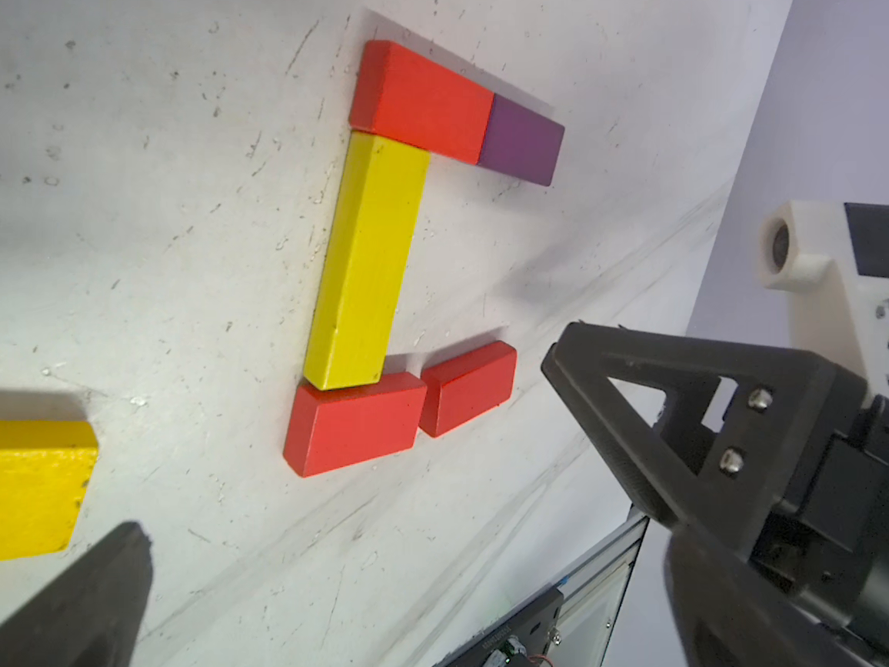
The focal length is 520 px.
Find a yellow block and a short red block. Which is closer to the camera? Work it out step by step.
Yellow block: pixel (382, 186), depth ~ 18.6 cm
Short red block: pixel (351, 424), depth ~ 20.6 cm
Depths: 18.6 < 20.6
Closer: yellow block
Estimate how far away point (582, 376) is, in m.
0.191
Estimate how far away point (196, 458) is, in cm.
18.0
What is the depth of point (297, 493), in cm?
21.9
